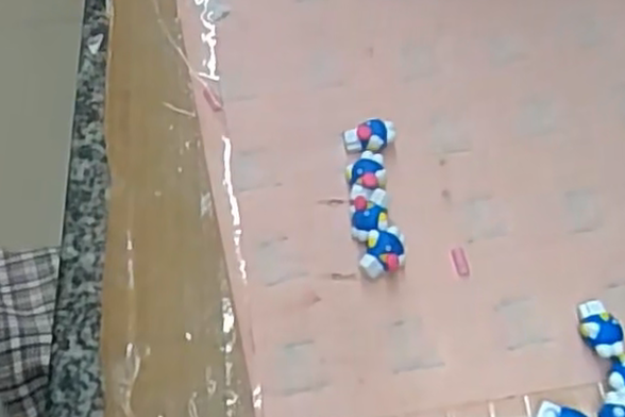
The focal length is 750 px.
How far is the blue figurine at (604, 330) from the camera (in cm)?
28.7
